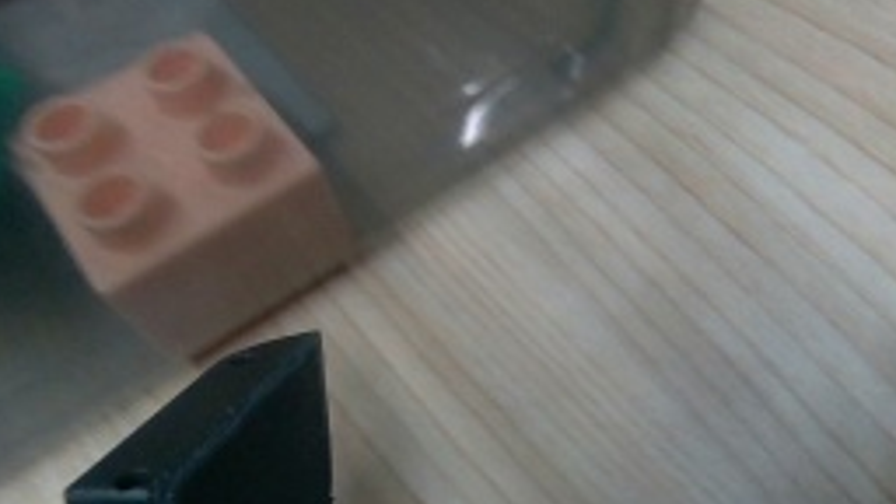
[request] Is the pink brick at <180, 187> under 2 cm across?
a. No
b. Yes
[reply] a
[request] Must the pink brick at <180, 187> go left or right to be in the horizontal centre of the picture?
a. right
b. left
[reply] a
